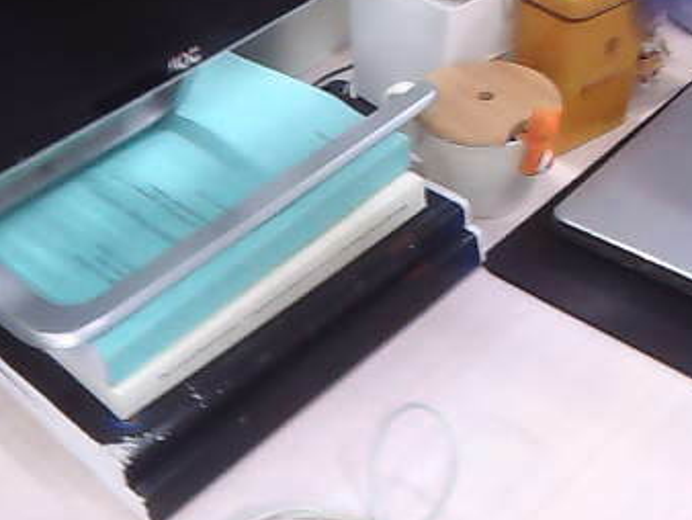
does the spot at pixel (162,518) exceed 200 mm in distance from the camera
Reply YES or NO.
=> YES
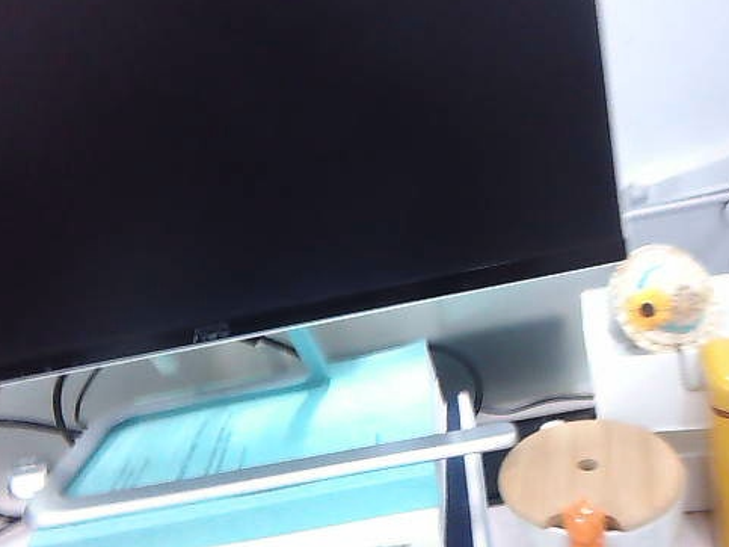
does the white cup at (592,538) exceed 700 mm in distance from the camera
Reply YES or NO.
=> NO
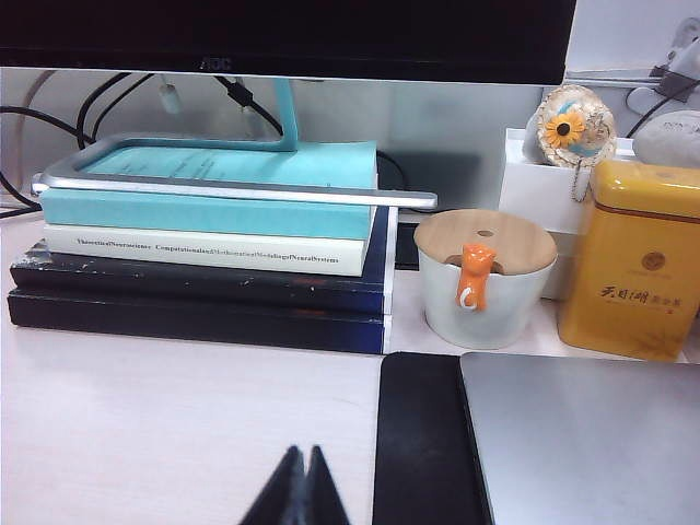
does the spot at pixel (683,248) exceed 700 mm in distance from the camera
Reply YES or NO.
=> NO
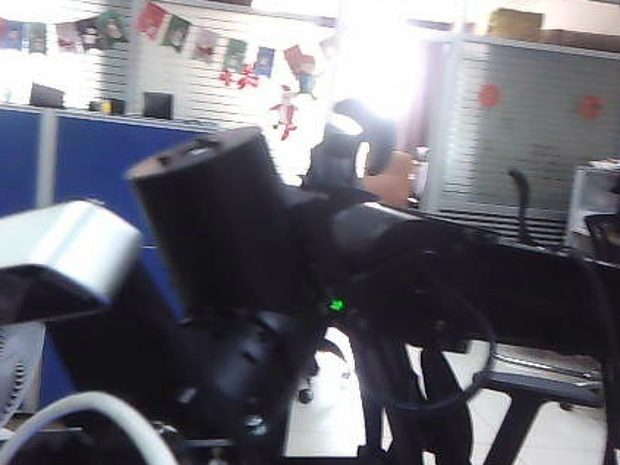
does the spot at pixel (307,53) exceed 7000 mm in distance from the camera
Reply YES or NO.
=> NO
